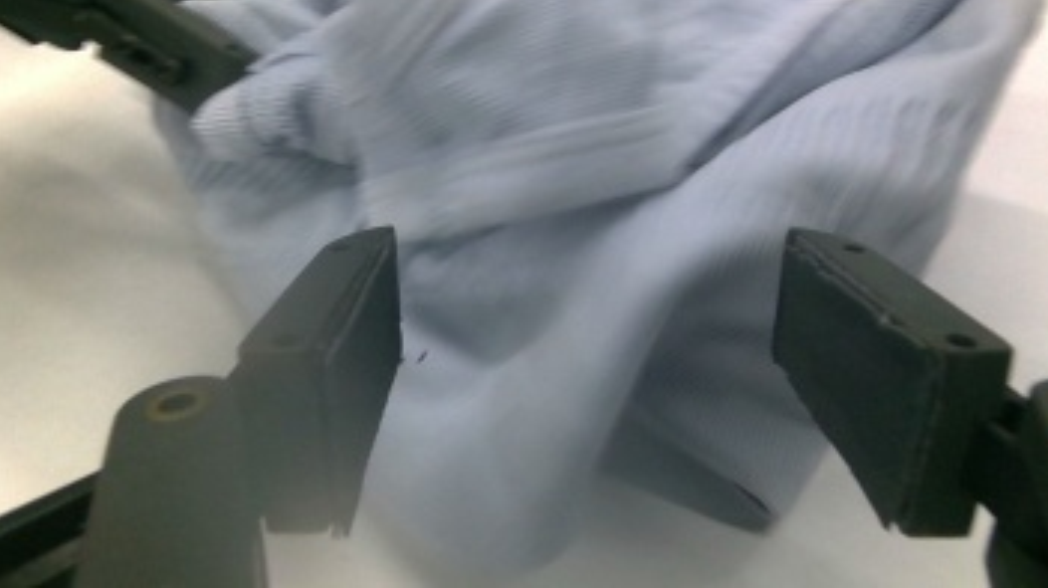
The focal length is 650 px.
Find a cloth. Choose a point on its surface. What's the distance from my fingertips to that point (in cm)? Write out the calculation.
Where the fingertips would meet: at (582, 266), depth ≈ 11.2 cm
Cloth: at (568, 94), depth ≈ 14.4 cm
Forward = object depth - fingertip depth = 14.4 - 11.2 = 3.2 cm
Right of the fingertips ≈ 0.0 cm
Down from the fingertips ≈ -3.7 cm
Straight-line distance = √(forward² + right² + down²) = √(3.2² + 0.0² + (-3.7)²) = 4.9 cm
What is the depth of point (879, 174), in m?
0.108
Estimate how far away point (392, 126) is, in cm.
14.9
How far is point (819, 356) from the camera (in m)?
0.086
